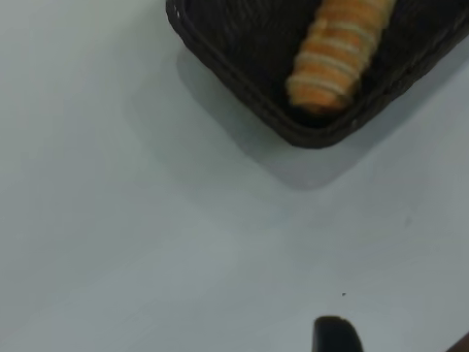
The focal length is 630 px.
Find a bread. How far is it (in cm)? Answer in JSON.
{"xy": [340, 36], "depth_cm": 54.3}
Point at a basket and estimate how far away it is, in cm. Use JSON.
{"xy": [237, 36], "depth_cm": 60.2}
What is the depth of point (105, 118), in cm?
60.9
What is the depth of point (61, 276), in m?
0.571
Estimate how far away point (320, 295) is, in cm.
54.1
